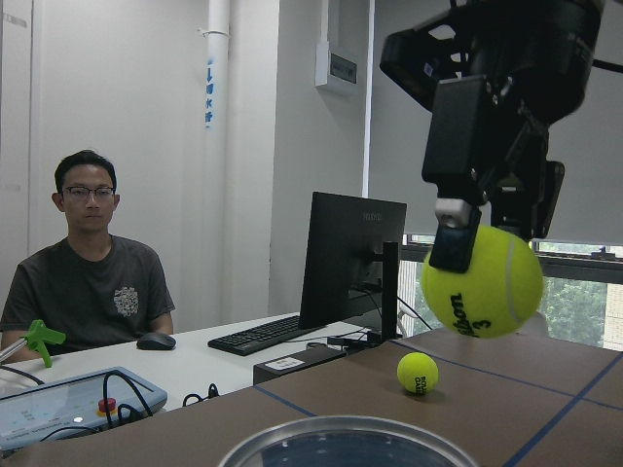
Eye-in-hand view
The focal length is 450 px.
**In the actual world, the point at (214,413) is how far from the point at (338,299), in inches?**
Around 20.3 in

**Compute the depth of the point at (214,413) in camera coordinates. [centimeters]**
Around 66.3 cm

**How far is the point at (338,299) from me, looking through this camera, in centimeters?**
Around 112.3 cm

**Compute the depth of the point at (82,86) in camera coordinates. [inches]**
Around 91.1 in

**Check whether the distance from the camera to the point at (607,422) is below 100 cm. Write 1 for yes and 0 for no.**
1

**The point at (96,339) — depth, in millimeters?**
Around 1435 mm

